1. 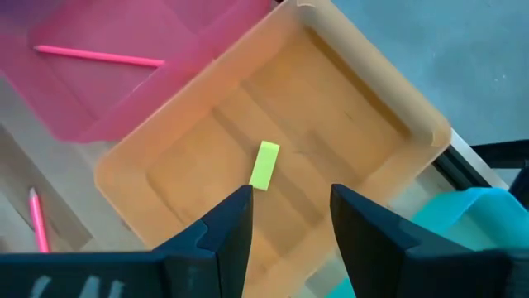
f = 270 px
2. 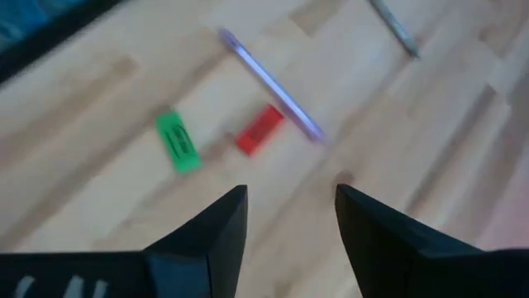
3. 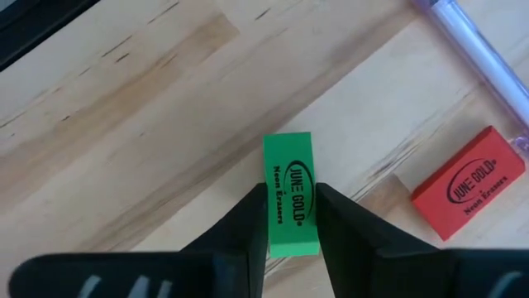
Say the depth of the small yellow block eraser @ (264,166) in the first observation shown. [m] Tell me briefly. Looks like 0.277 metres.
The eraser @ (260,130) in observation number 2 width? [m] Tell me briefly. Approximately 0.020 metres.
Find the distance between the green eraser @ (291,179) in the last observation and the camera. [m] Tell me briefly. Looks like 0.097 metres.
